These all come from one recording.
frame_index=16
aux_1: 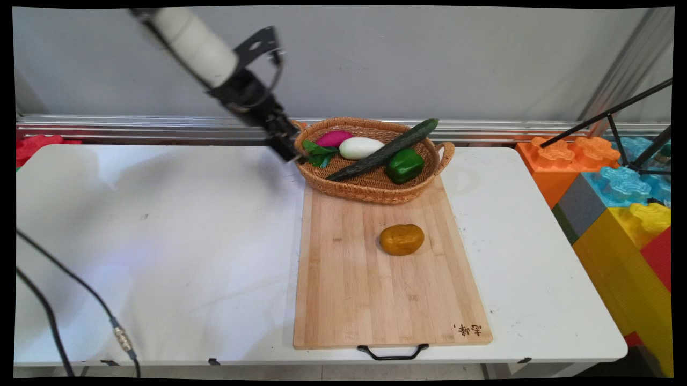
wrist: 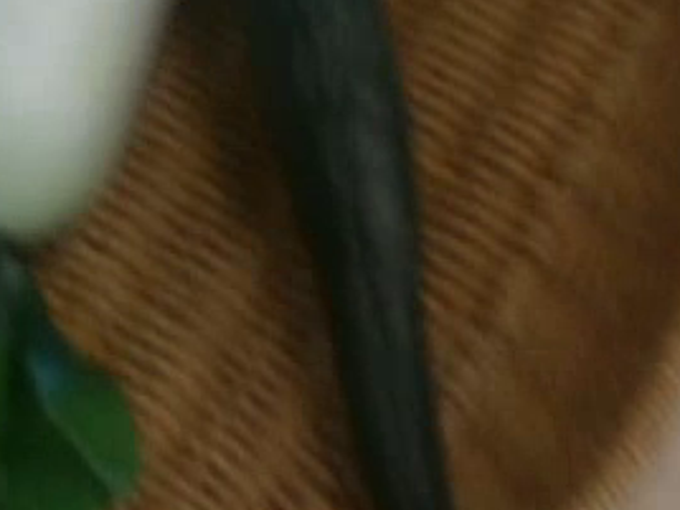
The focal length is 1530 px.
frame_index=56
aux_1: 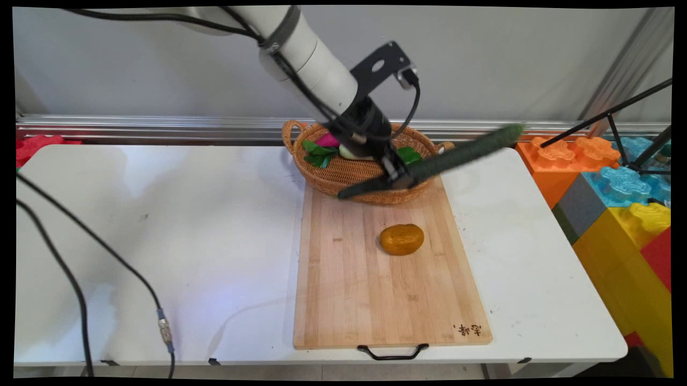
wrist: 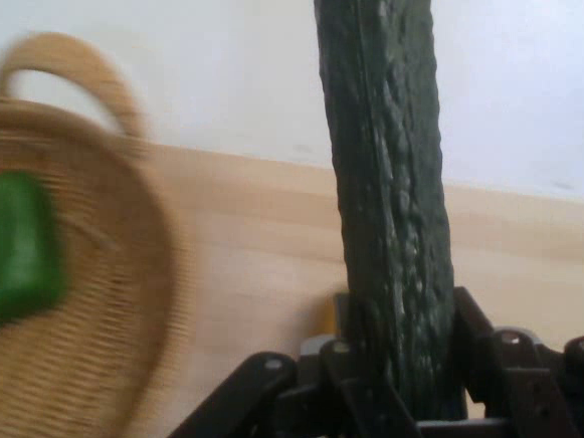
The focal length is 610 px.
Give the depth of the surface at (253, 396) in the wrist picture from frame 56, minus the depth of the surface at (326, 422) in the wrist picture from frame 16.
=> -0.269 m
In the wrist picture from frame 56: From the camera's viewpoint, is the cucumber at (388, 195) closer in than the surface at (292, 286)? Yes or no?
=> yes
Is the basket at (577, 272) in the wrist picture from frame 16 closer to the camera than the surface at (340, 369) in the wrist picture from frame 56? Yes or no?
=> no
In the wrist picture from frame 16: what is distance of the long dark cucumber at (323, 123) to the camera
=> approximately 0.363 m
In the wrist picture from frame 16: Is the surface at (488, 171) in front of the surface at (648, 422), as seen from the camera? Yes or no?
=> no
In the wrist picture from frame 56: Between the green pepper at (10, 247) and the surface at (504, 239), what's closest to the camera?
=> the green pepper at (10, 247)
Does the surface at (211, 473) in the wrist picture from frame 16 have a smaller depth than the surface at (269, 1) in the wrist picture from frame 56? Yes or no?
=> yes
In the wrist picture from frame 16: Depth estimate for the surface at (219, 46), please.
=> approximately 0.426 m
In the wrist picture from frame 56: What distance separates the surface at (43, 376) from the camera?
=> approximately 0.351 m
